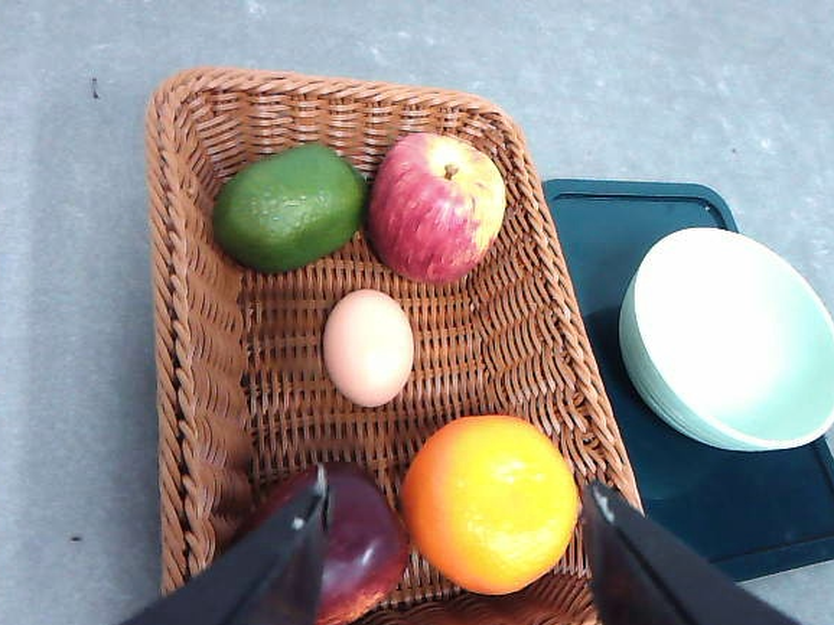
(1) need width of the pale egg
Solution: 43 mm
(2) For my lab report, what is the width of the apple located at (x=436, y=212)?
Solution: 67 mm
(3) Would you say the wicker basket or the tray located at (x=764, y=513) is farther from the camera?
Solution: The tray
